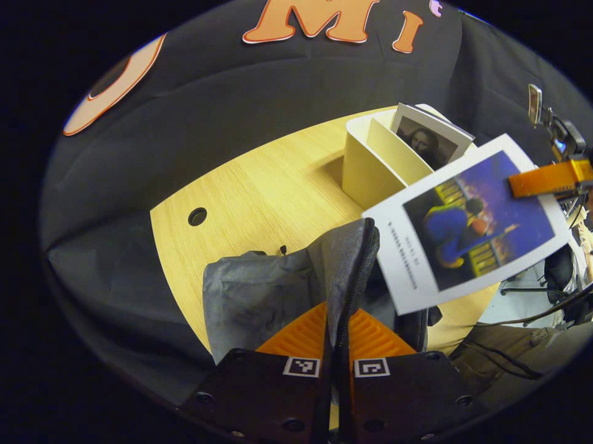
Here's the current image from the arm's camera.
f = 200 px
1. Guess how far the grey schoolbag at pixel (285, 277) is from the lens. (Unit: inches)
13.2 in
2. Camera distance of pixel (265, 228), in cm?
42.2 cm
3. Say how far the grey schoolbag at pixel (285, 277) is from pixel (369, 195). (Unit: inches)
9.6 in
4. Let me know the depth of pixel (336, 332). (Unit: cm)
9.2 cm
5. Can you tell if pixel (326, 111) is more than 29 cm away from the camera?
yes
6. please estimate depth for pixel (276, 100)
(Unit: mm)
433 mm
